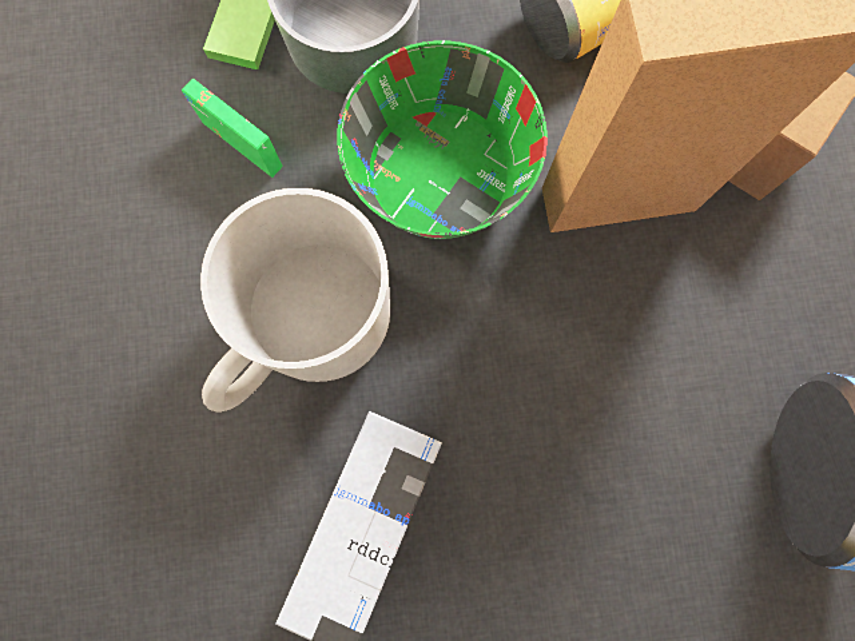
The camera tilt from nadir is 11 deg.
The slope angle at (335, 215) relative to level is 88 deg.
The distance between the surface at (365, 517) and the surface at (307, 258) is 140 mm.
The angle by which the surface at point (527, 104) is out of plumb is 14 deg.
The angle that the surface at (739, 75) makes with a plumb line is 0 deg.
